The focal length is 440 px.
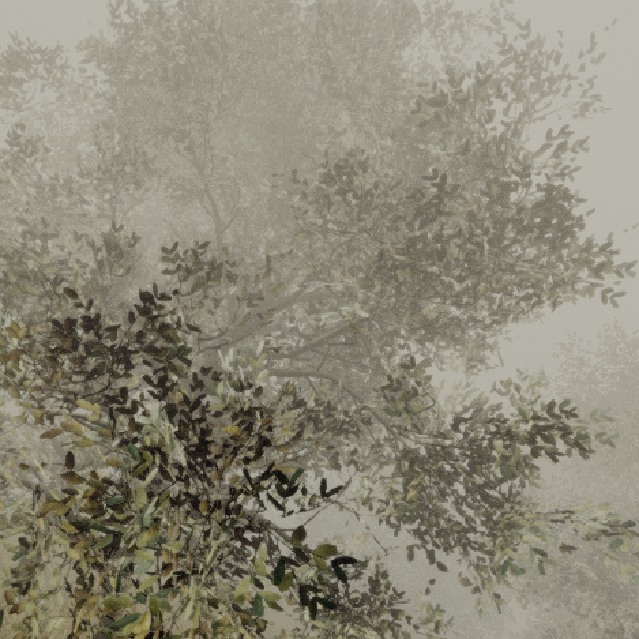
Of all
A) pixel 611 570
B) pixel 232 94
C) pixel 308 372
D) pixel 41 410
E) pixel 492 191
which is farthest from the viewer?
pixel 611 570

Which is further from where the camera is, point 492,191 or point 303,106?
point 303,106

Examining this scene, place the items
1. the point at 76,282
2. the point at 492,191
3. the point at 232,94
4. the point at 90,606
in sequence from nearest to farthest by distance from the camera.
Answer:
1. the point at 90,606
2. the point at 76,282
3. the point at 492,191
4. the point at 232,94

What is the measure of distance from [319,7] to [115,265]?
5.80m

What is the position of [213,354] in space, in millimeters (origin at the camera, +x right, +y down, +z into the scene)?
(-2270, 766, 9033)

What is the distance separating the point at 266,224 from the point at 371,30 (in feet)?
14.0

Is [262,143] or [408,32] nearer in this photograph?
[408,32]

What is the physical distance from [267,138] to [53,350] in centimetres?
811

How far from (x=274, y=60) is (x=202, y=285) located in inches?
234

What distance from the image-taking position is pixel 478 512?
269 inches

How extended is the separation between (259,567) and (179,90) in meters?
7.55

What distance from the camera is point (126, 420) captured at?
4935 mm

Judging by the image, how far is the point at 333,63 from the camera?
25.6 ft

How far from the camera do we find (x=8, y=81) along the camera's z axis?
8649 millimetres

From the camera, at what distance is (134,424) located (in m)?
3.66

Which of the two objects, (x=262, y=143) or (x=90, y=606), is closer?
(x=90, y=606)

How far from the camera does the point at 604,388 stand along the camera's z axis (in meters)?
17.3

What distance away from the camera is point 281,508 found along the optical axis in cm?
286

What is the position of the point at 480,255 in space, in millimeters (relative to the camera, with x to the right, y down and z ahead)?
(1990, -784, 5678)

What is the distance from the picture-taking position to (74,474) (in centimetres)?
357

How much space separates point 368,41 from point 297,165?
282 centimetres

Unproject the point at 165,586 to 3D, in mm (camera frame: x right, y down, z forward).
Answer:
(-1095, 1895, 2923)

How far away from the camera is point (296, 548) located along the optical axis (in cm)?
323
